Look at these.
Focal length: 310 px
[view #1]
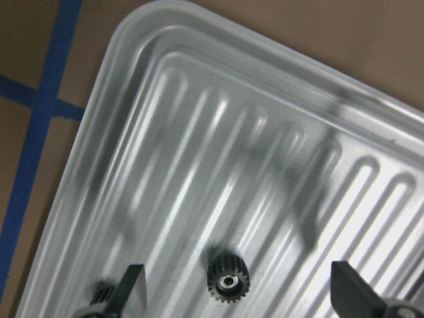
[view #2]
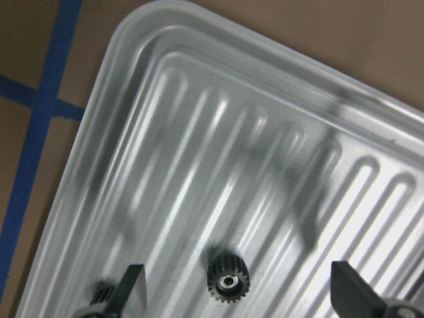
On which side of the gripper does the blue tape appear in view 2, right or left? Left
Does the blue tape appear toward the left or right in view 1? Left
